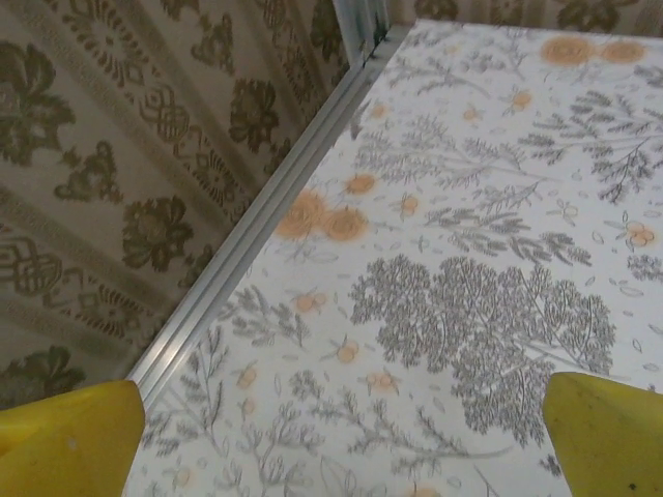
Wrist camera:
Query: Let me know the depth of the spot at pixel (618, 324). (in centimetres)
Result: Estimated at 22.6 cm.
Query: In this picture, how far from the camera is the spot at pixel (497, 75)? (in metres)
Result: Approximately 0.346 m.
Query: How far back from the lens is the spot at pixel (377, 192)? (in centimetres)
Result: Roughly 31.6 cm from the viewpoint.
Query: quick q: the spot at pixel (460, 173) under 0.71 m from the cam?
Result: yes
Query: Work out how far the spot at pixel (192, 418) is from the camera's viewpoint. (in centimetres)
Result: It's about 26.2 cm away.
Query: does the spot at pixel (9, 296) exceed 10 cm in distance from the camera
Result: yes
